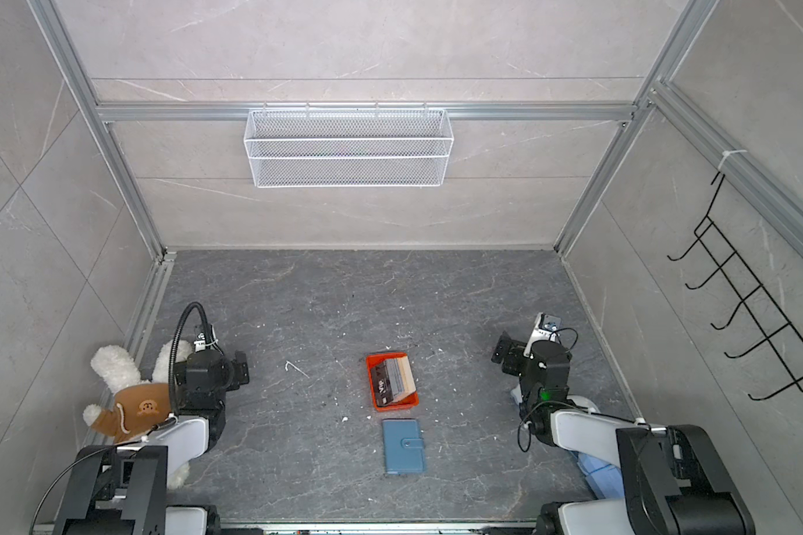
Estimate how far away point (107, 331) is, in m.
1.039
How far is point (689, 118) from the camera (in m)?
0.790
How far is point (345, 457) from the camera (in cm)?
86.0
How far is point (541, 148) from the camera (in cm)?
102.8
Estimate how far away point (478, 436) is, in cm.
89.0
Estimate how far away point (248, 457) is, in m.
0.860
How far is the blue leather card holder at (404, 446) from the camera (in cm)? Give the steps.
True size: about 11.4 cm
Endpoints: (404, 417), (404, 475)
Size in pixels = 475 - 417 = 58 px
Focal length: about 420 px
Distance from the camera = focal length * true size / size in pixels = 420 * 11.4 / 58 = 82.6 cm
